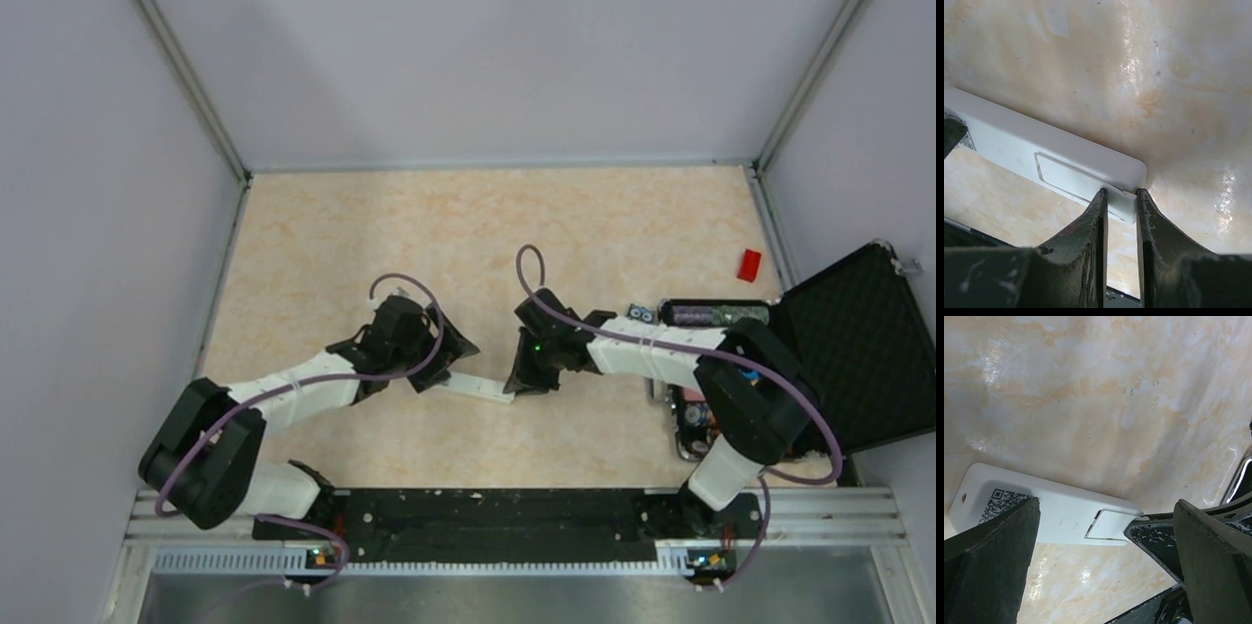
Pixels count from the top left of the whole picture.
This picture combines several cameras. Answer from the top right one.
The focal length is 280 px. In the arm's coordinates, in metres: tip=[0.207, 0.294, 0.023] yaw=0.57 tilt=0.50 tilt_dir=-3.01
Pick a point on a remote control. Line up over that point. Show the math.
Remote control: at (1032, 148)
Where the gripper would land: (1123, 194)
Offset right in the image ≈ -0.053 m
Offset up in the image ≈ 0.017 m
Image right, in the arm's axes = (cos(yaw), sin(yaw)) = (cos(0.57), sin(0.57)) = (0.842, 0.540)
Image up, in the arm's axes = (-sin(yaw), cos(yaw)) = (-0.540, 0.842)
Move = offset right × image right + offset up × image up = -0.053 × (0.842, 0.540) + 0.017 × (-0.540, 0.842) = (-0.054, -0.014) m
Target = tip + move = (0.207, 0.294) + (-0.054, -0.014) = (0.153, 0.280) m
Length of the move = √((-0.054)² + (-0.014)²) = 0.056 m
Already lined up (within 0.02 m)? 0.056 ≥ 0.02, so no
